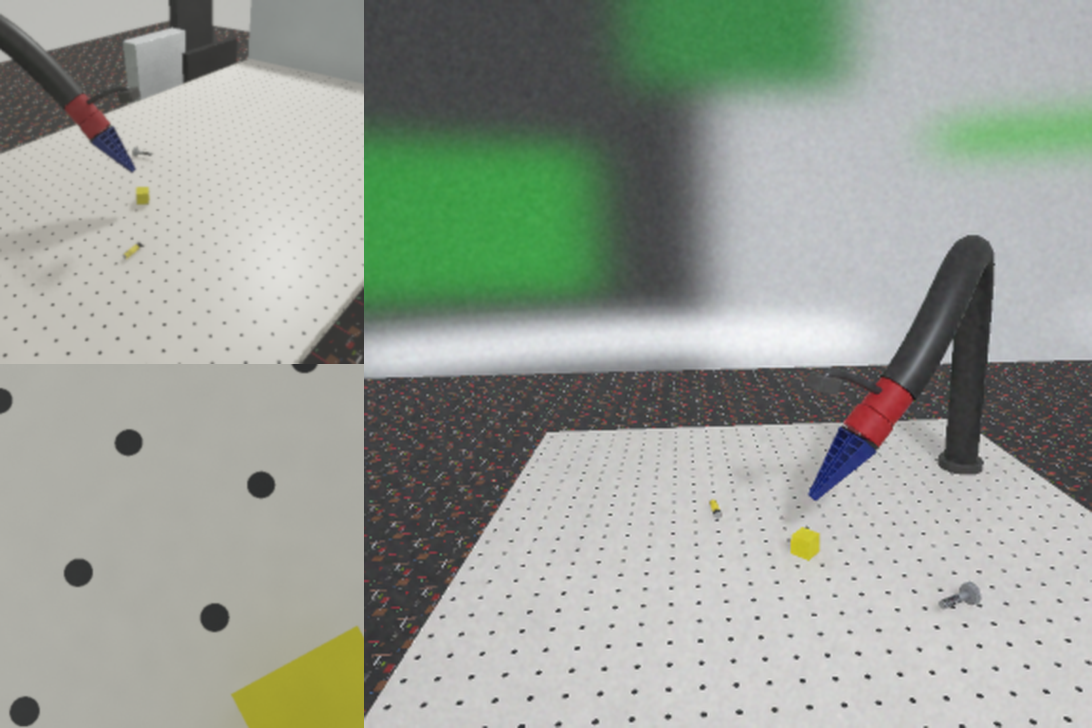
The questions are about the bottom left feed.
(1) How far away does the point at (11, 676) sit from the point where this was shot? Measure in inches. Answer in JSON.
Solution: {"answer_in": 10.6}
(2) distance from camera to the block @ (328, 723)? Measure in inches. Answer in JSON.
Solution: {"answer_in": 8.9}
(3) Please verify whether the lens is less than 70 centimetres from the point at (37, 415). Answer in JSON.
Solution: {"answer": true}
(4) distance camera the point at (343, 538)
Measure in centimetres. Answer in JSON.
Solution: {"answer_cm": 27.0}
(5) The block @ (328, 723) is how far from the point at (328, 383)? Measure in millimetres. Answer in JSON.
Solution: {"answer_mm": 100}
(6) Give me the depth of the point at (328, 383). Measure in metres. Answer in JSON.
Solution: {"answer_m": 0.280}
